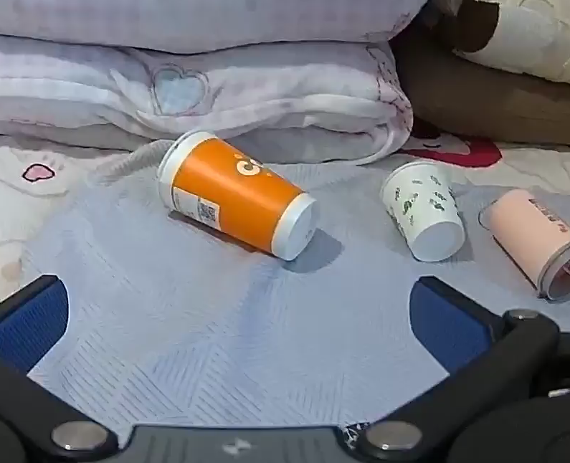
(1) Where along the depth axis is the spot at pixel (150, 12), counting from the camera, in centimeters? Tell me briefly.
Solution: About 53.0 centimeters.
(2) Estimate the distance between the camera and the spot at pixel (502, 296). Report lengths in centimeters. Tell me briefly.
Solution: I'd estimate 47.5 centimeters.
(3) Report the depth difference of the spot at pixel (243, 86) with respect to the spot at pixel (411, 385). Report lengths in centimeters. Tell me briefly.
Solution: The gap is 20.2 centimeters.
(4) What is the distance between the camera and the spot at pixel (480, 111), in centimeters? Tell me briefly.
Solution: Maybe 71.8 centimeters.
(5) Where along the depth axis is the spot at pixel (391, 150), counting from the camera, in centimeters? Tell me briefly.
Solution: Depth: 64.2 centimeters.
(6) How far does the spot at pixel (357, 94) lie from the point of view of this shot, in centimeters? Tell me briefly.
Solution: Depth: 59.4 centimeters.
(7) Give the 3D distance separating the spot at pixel (502, 296) and the spot at pixel (357, 94). Report lengths in centimeters. Tell me briefly.
Solution: Around 27.8 centimeters, point to point.
